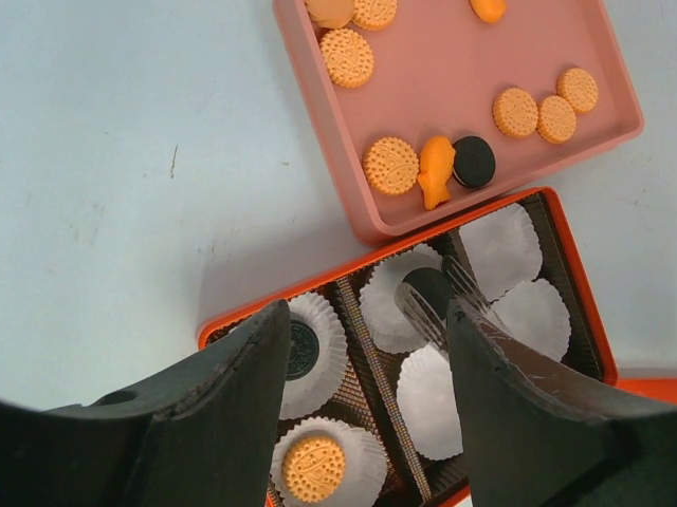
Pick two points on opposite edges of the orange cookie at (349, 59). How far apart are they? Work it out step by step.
Real size ≈ 4.8 cm
Endpoints: (337, 29), (359, 85)
Size in the image = sqrt((359 - 337)^2 + (85 - 29)^2) = 60 px
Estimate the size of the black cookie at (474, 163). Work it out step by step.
Real size ≈ 4.6 cm
Endpoints: (473, 136), (475, 187)
Size in the image = sqrt((475 - 473)^2 + (187 - 136)^2) = 51 px
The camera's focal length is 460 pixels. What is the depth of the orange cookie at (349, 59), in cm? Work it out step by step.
Depth = focal length * real size / size in the image = 460 * 4.8 / 60 = 36.8 cm
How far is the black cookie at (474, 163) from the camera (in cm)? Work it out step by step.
Depth = focal length * real size / size in the image = 460 * 4.6 / 51 = 41.5 cm
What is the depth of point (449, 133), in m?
0.413
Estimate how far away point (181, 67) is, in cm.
34.3
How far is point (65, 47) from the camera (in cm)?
31.5
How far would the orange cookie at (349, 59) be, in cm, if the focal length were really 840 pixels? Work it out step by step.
Depth = focal length * real size / size in the image = 840 * 4.8 / 60 = 67.2 cm
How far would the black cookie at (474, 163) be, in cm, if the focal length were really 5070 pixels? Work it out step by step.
Depth = focal length * real size / size in the image = 5070 * 4.6 / 51 = 457.3 cm
